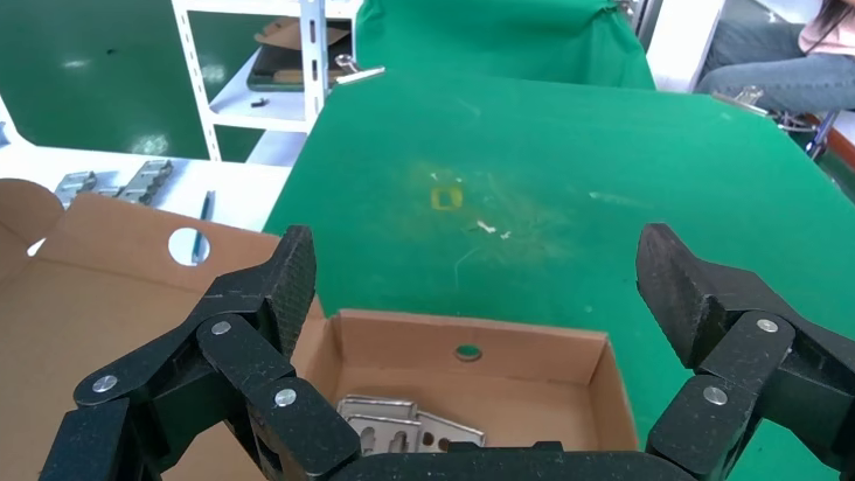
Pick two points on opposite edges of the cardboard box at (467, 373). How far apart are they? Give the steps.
Physical span ≈ 6.7 cm
Edge pixels: (462, 422), (473, 320)
Apparent span = √((473 − 462)² + (422 − 320)²) = 103 px
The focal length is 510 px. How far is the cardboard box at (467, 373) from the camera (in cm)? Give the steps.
Distance from the camera = focal length × physical span / apparent span = 510 × 6.7 / 103 = 33.2 cm
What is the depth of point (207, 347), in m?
0.101
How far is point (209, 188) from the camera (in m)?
0.680
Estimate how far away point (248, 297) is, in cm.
11.9
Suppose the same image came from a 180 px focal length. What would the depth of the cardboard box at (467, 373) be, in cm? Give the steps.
Distance from the camera = focal length × physical span / apparent span = 180 × 6.7 / 103 = 11.7 cm
